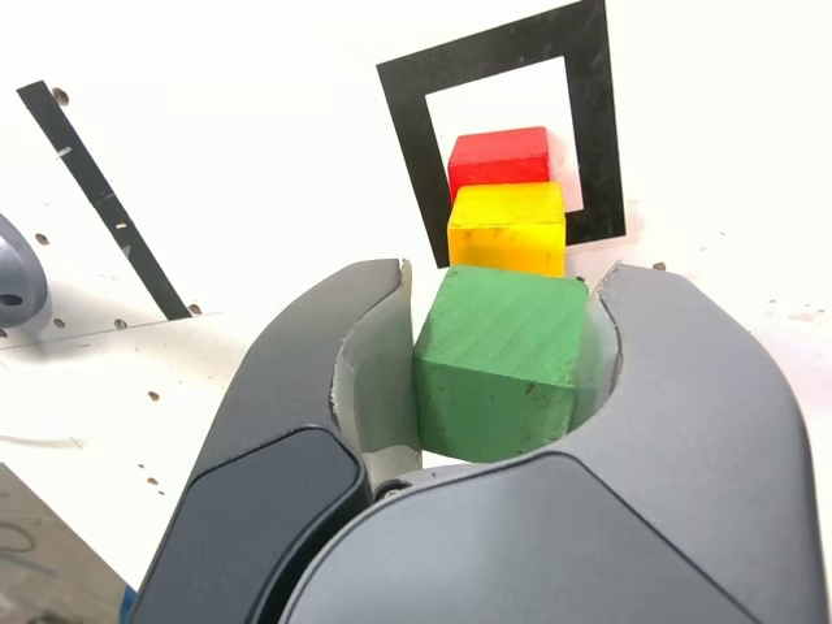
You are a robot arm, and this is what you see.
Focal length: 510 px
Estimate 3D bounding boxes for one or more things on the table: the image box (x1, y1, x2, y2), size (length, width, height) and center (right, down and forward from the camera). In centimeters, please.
1. red block: [448, 127, 550, 203], [3.9, 1.4, 4.3], [3.6, -6.8, 21.8] cm

